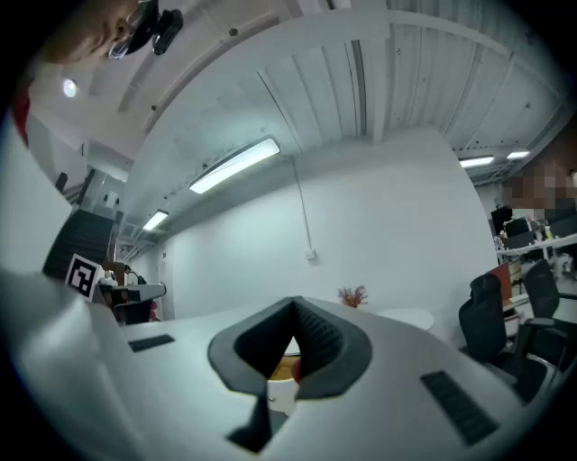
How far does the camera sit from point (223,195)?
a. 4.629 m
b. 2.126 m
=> b.
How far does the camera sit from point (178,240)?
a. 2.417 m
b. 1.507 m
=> a.
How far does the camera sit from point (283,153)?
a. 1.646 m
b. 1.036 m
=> a.
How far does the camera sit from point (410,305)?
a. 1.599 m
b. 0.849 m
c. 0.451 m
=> b.
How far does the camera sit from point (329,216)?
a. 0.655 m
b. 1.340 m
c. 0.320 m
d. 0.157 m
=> b.
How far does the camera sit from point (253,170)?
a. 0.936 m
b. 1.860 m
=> b.
